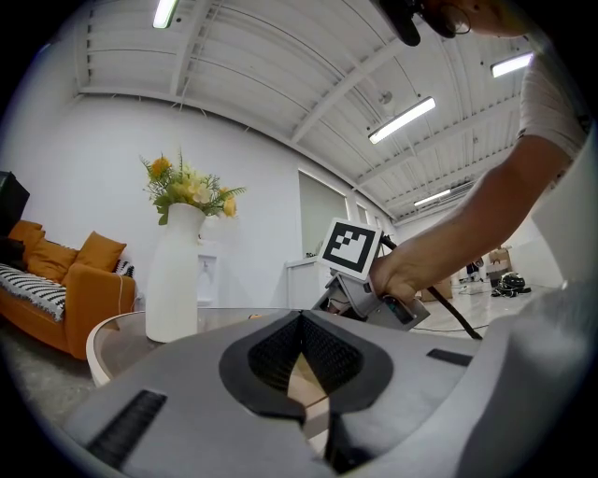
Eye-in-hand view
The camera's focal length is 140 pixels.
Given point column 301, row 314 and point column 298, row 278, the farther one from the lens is point column 298, row 278.
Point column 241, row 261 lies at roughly 130 centimeters from the camera.
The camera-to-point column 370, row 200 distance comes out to 395 centimeters.
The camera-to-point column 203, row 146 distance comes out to 133 centimeters.
